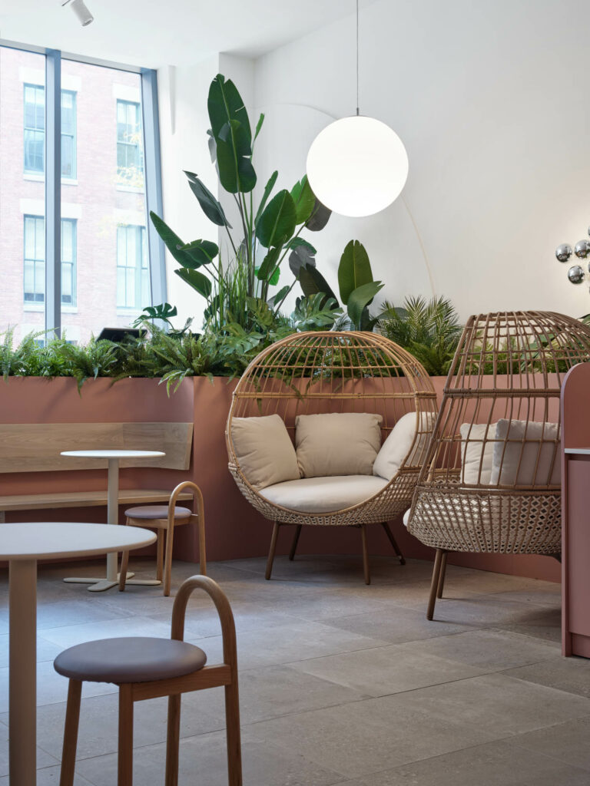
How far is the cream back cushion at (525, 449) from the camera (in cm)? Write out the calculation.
Opposite edges: (492, 454), (560, 454)
True size: about 28.0 cm
Size in the image = 560 - 492 = 68 px
Focal length: about 870 px
Distance = focal length * true size / size in the image = 870 * 28.0 / 68 = 358.2 cm
